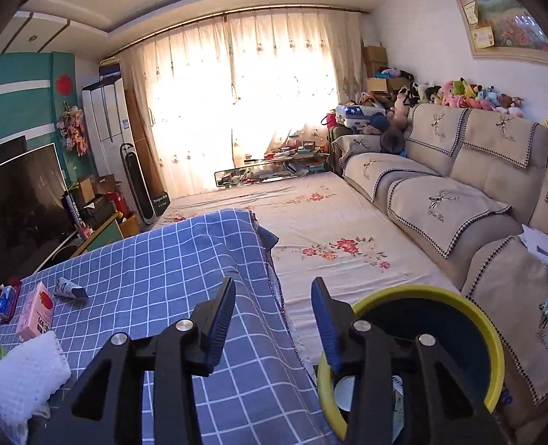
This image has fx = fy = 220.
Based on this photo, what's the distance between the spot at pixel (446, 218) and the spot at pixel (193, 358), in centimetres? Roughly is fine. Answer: 104 centimetres.
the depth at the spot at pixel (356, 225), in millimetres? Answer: 1303 millimetres.
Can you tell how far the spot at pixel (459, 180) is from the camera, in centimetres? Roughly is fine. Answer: 109 centimetres.
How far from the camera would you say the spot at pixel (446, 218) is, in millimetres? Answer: 760 millimetres.
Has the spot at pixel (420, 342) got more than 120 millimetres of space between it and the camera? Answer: No.
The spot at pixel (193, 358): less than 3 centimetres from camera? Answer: No.
